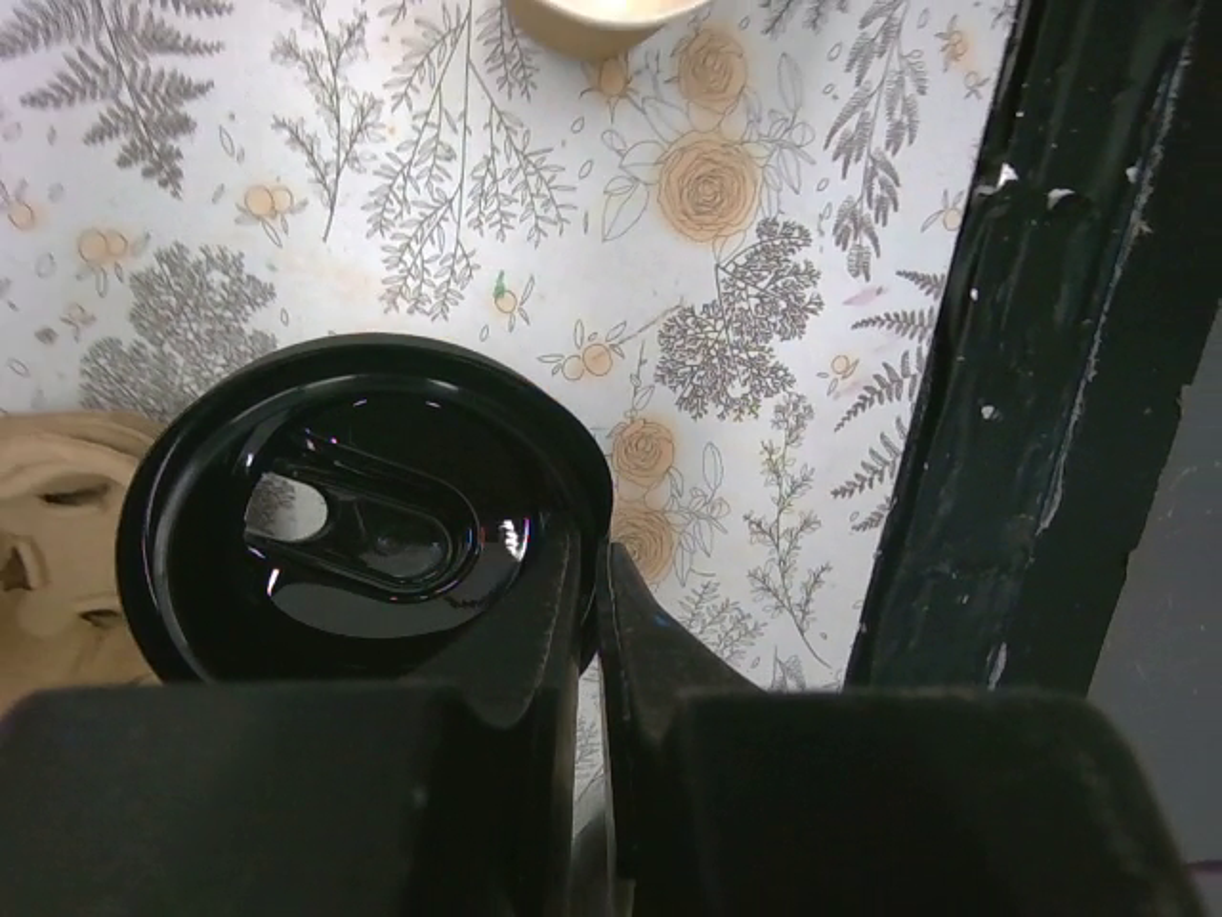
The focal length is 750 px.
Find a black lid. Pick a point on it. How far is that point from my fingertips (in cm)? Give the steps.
Where the fingertips would meet: pixel (589, 556), depth ~ 14.9 cm
Black lid: pixel (443, 463), depth ~ 15.7 cm
Ahead = object depth - fingertip depth = 15.7 - 14.9 = 0.8 cm
Right of the fingertips ~ -3.0 cm
Down from the fingertips ~ -1.8 cm
Distance = sqrt(ahead**2 + right**2 + down**2) = sqrt(0.8**2 + (-3.0)**2 + (-1.8)**2) = 3.6 cm
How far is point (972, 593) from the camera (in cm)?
34.9
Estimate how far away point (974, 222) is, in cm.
30.6
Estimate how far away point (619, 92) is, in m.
0.273
